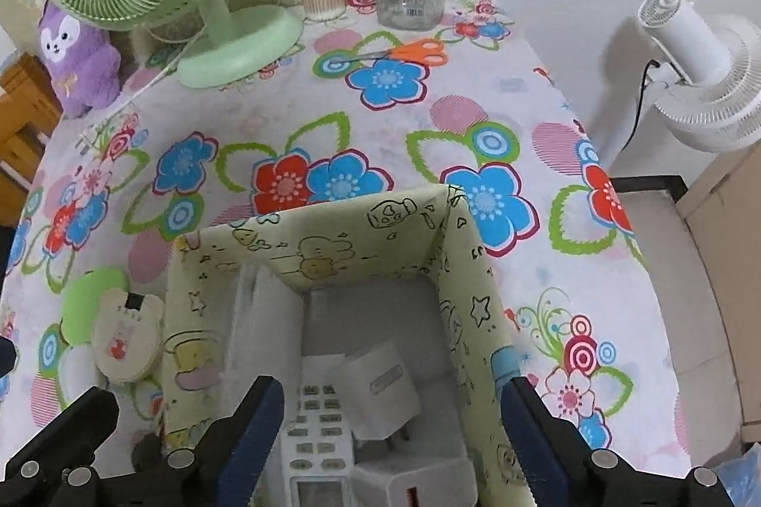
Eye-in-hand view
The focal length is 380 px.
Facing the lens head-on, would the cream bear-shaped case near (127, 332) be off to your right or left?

right

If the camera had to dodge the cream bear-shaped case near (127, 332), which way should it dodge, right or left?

right

